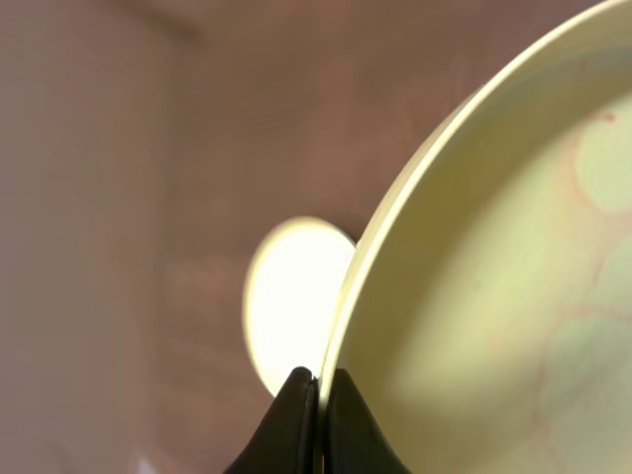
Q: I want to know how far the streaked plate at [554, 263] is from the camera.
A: about 12.3 cm
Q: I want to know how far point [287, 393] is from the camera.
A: about 7.9 cm
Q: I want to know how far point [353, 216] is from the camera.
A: about 43.9 cm
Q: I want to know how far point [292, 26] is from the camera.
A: about 57.3 cm
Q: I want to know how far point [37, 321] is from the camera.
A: about 59.3 cm
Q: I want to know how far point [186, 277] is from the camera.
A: about 70.8 cm
